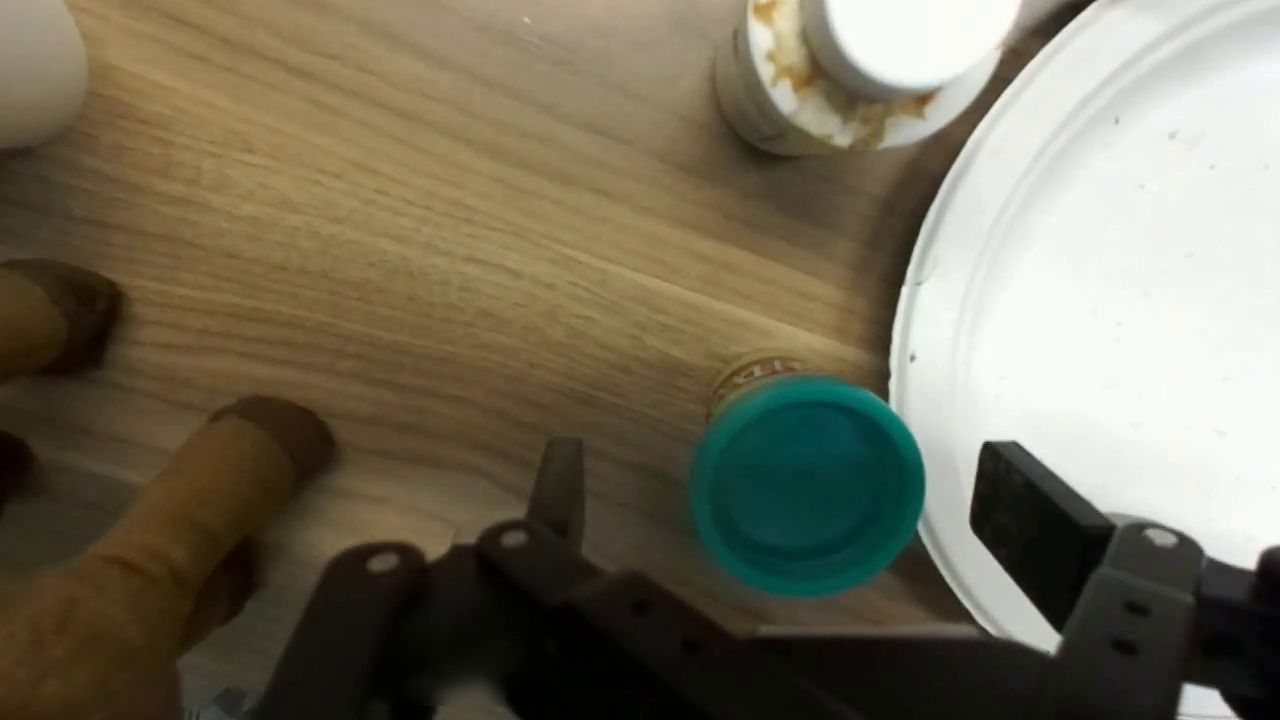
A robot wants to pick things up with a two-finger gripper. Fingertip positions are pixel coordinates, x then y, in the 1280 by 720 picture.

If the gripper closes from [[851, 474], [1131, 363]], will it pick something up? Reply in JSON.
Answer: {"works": false, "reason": "finger_hits_object"}

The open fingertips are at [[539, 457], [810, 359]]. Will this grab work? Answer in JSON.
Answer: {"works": false, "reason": "finger_hits_object"}

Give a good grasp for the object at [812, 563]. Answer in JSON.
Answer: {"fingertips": [[658, 505], [921, 388]]}

